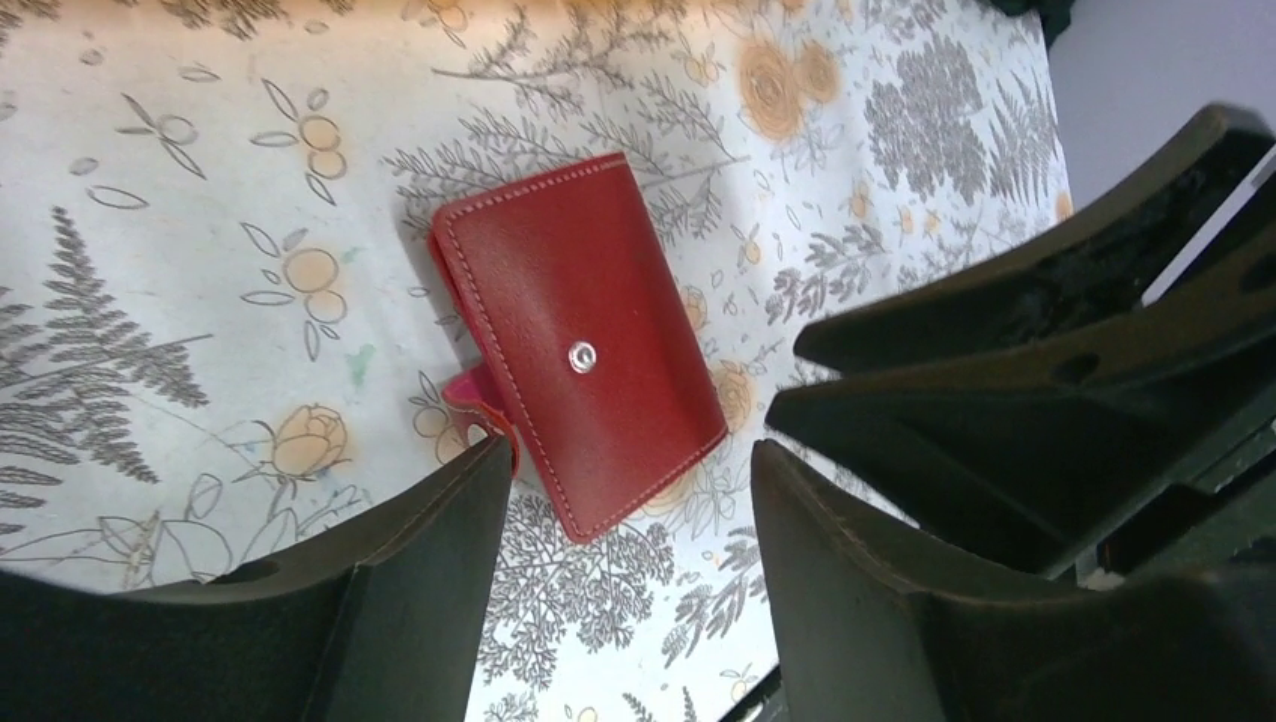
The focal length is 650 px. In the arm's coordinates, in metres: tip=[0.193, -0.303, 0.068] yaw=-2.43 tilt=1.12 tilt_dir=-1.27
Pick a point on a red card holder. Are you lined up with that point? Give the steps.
Red card holder: pixel (592, 376)
Going straight down, the gripper lands at: (537, 446)
Error right in the picture ≈ 0.018 m
Error up in the picture ≈ 0.020 m
Picture right, in the arm's axes = (cos(yaw), sin(yaw)) = (cos(-2.43), sin(-2.43)) = (-0.757, -0.653)
Picture up, in the arm's axes = (-sin(yaw), cos(yaw)) = (0.653, -0.757)
Move = error right × picture right + error up × picture up = 0.018 × (-0.757, -0.653) + 0.020 × (0.653, -0.757) = (-0.001, -0.027) m
New position = tip + move = (0.193, -0.303) + (-0.001, -0.027) = (0.192, -0.330) m
Distance to move = √((-0.001)² + (-0.027)²) = 0.027 m
Lined up (within 0.02 m)? 0.027 ≥ 0.02, so no
